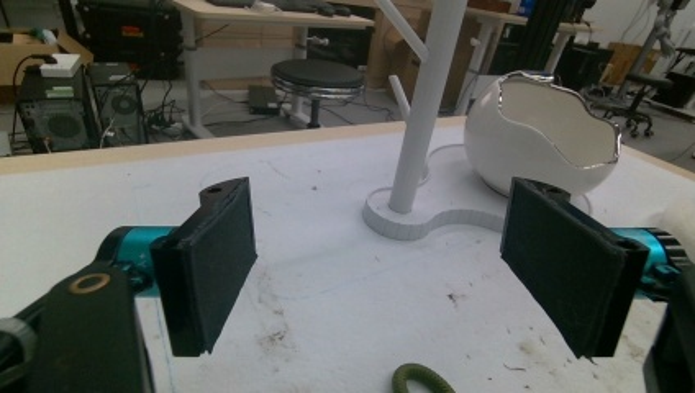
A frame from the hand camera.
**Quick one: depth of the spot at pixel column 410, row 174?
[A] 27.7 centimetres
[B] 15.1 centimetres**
[A] 27.7 centimetres

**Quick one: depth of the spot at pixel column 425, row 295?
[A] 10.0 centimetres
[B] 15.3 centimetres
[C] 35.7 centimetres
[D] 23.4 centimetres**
[D] 23.4 centimetres

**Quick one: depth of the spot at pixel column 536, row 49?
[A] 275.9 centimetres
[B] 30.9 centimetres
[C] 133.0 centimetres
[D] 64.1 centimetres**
[C] 133.0 centimetres

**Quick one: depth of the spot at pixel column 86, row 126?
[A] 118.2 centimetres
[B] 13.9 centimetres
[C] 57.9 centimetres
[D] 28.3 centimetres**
[A] 118.2 centimetres

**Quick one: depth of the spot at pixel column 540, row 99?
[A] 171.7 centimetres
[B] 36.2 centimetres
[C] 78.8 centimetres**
[B] 36.2 centimetres

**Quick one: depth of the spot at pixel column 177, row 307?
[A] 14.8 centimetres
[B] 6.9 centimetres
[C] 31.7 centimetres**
[B] 6.9 centimetres

